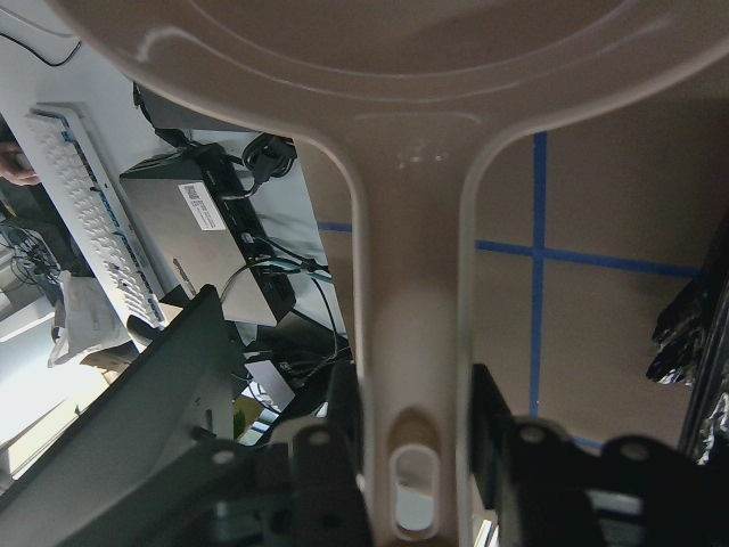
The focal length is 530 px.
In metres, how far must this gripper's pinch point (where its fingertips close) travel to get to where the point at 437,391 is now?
0.020

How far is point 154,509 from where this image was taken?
8.8 cm

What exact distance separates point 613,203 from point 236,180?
1.641 ft

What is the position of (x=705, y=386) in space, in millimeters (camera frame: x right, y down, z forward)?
(208, 73, 334)

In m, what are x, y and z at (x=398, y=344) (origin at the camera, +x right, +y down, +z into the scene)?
(0.006, 0.019, 0.142)

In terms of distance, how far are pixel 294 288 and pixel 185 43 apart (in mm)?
707

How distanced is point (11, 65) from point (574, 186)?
2.775 ft

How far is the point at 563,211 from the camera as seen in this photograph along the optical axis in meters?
0.441

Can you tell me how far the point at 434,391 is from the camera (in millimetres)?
141

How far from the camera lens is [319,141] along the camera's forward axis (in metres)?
0.143

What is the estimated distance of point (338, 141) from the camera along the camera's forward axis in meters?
0.141

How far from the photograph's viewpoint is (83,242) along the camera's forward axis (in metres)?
1.085

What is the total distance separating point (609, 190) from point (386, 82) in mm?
300

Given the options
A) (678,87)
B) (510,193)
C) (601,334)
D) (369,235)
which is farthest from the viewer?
(601,334)

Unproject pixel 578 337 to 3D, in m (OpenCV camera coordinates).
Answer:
(0.203, 0.066, 0.530)

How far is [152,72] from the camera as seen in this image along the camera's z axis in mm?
144

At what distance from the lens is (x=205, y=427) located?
767 millimetres

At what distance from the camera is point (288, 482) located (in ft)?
0.323

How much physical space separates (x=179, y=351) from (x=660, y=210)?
556 millimetres

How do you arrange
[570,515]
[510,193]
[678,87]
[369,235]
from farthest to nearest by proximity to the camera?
[510,193]
[678,87]
[369,235]
[570,515]

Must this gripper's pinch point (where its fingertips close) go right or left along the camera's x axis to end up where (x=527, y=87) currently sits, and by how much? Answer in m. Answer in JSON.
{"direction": "right", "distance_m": 0.032}

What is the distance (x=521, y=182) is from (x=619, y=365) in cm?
22.1

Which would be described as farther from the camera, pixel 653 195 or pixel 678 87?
pixel 653 195

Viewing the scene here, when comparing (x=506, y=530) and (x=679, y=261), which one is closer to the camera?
(x=506, y=530)

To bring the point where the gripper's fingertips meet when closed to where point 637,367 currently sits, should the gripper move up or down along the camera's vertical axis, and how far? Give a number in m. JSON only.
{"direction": "down", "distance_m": 0.054}

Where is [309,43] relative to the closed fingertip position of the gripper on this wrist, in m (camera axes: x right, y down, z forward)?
(-0.033, -0.114, 0.017)

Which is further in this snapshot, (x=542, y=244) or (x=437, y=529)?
(x=542, y=244)
